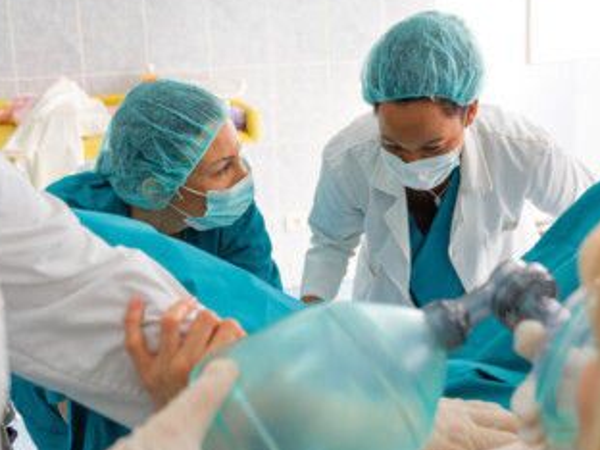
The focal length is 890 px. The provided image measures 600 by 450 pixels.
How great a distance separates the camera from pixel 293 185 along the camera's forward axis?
3.81 meters

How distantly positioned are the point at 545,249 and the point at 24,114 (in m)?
2.23

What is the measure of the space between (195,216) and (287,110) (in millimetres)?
1783

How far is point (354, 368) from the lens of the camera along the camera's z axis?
0.84m

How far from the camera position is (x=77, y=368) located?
43.7 inches

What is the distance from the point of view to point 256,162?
3.73 metres

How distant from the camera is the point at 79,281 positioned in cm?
110

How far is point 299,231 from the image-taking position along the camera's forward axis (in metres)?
3.88

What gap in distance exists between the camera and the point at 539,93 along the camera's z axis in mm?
4219

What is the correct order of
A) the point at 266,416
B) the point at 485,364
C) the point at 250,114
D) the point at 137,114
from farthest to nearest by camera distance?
1. the point at 250,114
2. the point at 137,114
3. the point at 485,364
4. the point at 266,416

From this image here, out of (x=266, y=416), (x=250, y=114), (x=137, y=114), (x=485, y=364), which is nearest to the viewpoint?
(x=266, y=416)

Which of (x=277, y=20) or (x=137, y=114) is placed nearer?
(x=137, y=114)

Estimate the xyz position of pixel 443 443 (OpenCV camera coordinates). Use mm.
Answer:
(186, 282, 1146)

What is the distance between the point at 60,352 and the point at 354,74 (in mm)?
2737

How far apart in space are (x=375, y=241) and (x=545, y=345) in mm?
1352

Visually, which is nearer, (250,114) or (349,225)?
(349,225)

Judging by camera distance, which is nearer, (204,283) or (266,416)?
(266,416)

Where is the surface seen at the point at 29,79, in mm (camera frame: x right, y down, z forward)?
(-1018, -554, 3457)

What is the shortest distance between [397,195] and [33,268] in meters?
1.15

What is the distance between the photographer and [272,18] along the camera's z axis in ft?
11.6

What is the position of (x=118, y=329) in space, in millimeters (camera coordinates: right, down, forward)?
(-220, 127, 1118)

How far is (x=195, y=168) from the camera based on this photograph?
6.34 ft

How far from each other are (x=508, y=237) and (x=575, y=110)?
240 cm
